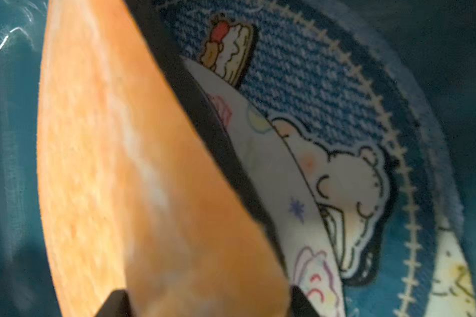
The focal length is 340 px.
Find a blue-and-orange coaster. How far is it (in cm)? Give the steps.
Position in the image: (326, 117)
Opposite edges: (276, 225), (444, 143)
Span in pixels = sqrt((444 - 276)^2 + (225 - 143)^2) = 187 px
Actual span ≈ 5.7 cm
Distance from the camera = focal length * actual span / span in pixels = 340 * 5.7 / 187 = 10.4 cm
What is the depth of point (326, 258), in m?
0.113
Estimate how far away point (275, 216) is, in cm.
11.9
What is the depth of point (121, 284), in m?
0.095
